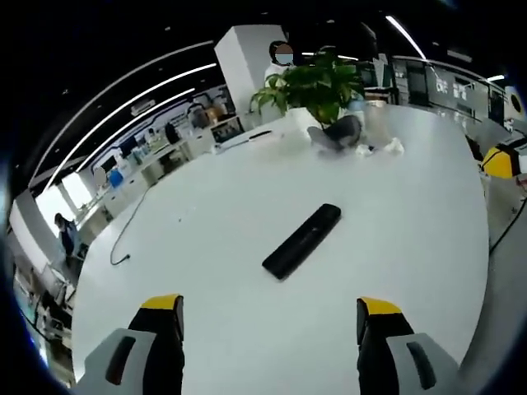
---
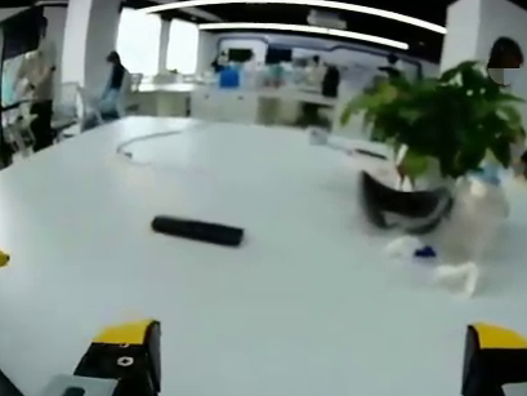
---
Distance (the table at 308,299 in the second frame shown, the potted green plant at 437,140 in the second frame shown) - 34 cm
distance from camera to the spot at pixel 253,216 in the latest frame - 47 cm
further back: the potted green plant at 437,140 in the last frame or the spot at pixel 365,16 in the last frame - The spot at pixel 365,16 in the last frame
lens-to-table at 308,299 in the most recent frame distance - 30 cm
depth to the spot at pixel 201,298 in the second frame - 29 cm
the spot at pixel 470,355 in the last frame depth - 6 cm
